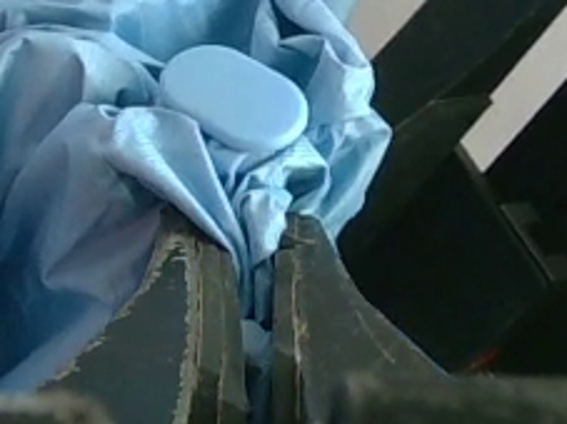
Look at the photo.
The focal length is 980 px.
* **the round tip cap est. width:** 2.2 cm
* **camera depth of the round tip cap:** 14.2 cm
